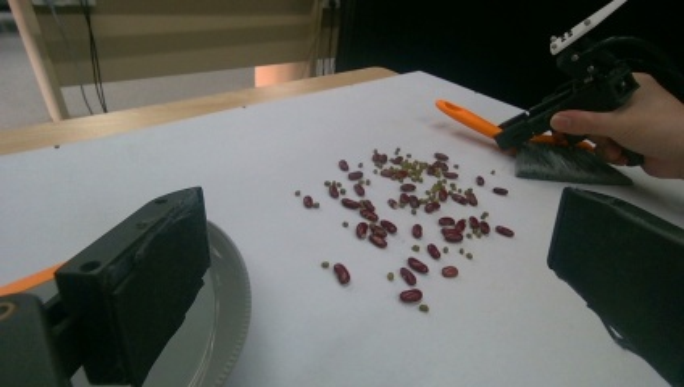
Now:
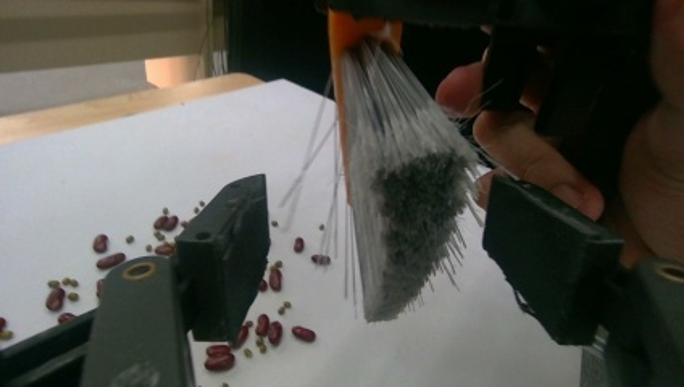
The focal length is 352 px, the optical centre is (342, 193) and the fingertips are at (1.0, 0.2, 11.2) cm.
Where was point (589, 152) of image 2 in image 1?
out of view
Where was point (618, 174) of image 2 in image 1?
out of view
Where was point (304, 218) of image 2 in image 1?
[477, 165]
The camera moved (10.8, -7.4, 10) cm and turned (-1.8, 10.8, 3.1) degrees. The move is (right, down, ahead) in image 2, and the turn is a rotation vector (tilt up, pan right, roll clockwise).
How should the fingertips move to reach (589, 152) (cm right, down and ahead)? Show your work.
Match in image 1: out of view, so can't triangulate
Estimated depth: about 12.4 cm
Right of the camera = (x - centre x) * depth / focal length = (589 - 342) * 12.4 / 352 = 8.7 cm
Down from the camera = (y - centre y) * depth / focal length = (152 - 193) * 12.4 / 352 = -1.4 cm
Offset = (right, down, depth) - fingertips = (8.7, -1.4, 12.4) - (1.0, 0.2, 11.2) = (7.7, -1.6, 1.2) cm
Between the fingers? no
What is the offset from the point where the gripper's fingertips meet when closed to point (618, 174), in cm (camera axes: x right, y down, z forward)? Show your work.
Match in image 1: out of view, so can't triangulate
Estimated depth: about 12.1 cm
Right of the camera = (x - centre x) * depth / focal length = (618 - 342) * 12.1 / 352 = 9.5 cm
Down from the camera = (y - centre y) * depth / focal length = (174 - 193) * 12.1 / 352 = -0.7 cm
Offset = (right, down, depth) - fingertips = (9.5, -0.7, 12.1) - (1.0, 0.2, 11.2) = (8.5, -0.9, 0.9) cm
Between the fingers? no
